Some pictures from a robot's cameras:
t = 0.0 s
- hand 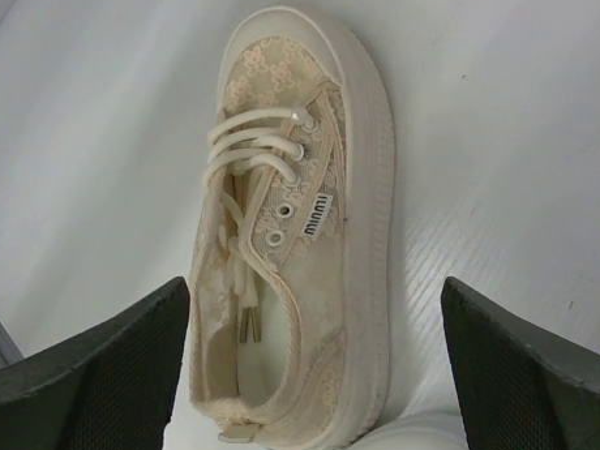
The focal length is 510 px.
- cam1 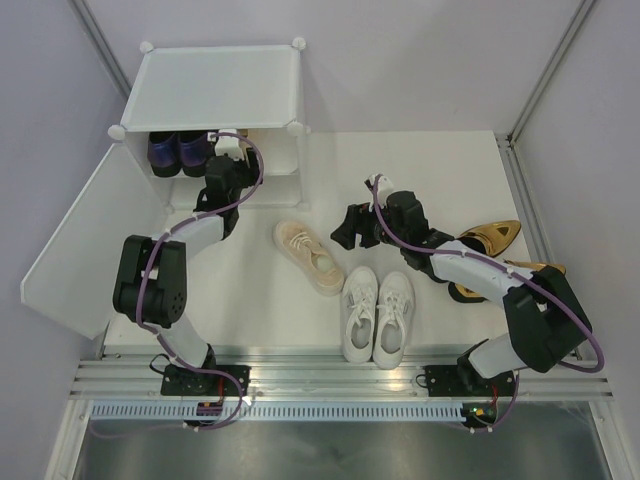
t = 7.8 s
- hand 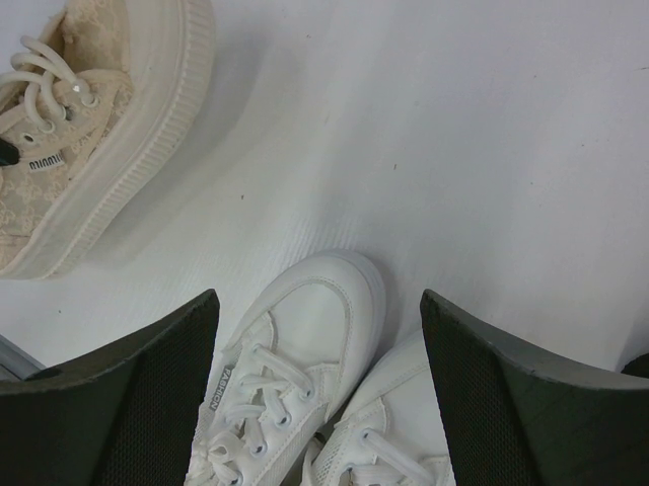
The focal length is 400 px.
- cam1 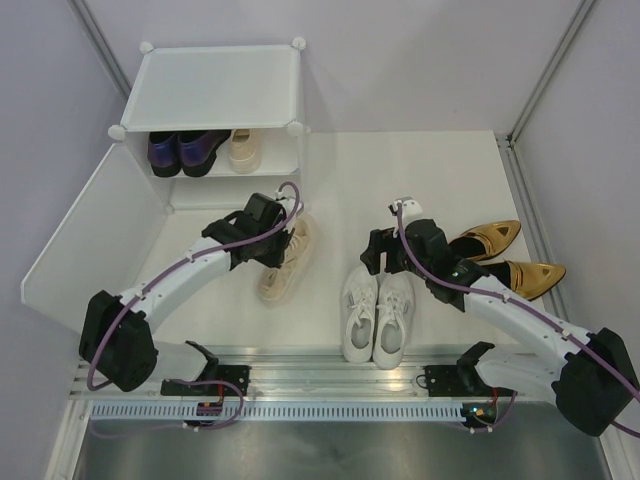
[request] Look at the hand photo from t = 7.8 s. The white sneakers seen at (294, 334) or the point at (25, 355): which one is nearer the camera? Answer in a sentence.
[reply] Checking the white sneakers seen at (294, 334) against the point at (25, 355), the one with less depth is the white sneakers seen at (294, 334).
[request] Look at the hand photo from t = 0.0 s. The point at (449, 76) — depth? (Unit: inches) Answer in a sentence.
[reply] The distance from the camera to the point at (449, 76) is 10.9 in.
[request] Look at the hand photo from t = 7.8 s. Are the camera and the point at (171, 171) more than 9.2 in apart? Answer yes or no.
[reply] yes
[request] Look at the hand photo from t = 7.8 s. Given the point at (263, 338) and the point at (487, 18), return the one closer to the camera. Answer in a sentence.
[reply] Comparing the point at (263, 338) and the point at (487, 18), the smaller distance from the camera belongs to the point at (263, 338).
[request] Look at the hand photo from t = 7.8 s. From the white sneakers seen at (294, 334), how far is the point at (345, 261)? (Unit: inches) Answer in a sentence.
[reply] The actual distance between the white sneakers seen at (294, 334) and the point at (345, 261) is close to 2.1 in.
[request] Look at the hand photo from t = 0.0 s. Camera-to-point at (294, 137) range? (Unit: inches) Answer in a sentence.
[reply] The point at (294, 137) lies at roughly 10.0 in from the camera.
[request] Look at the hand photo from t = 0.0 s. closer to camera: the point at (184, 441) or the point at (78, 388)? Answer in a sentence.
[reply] Looking at the point at (184, 441) and the point at (78, 388), the camera sits closer to the point at (78, 388).
